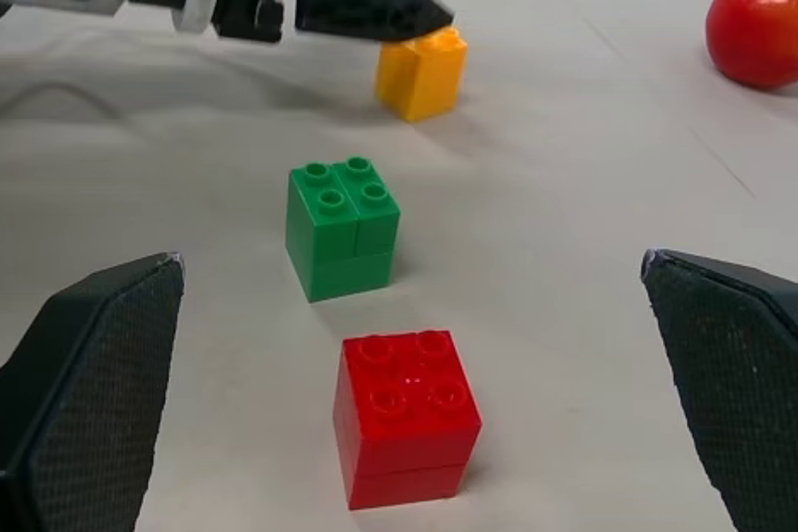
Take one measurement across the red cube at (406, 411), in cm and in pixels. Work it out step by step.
Actual size ~ 4.9 cm
Opposite edges: (396, 335), (419, 502)
Size in the image = sqrt((419 - 396)**2 + (502 - 335)**2) = 169 px
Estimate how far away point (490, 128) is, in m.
0.349
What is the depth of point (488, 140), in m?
0.342
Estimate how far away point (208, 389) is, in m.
0.216
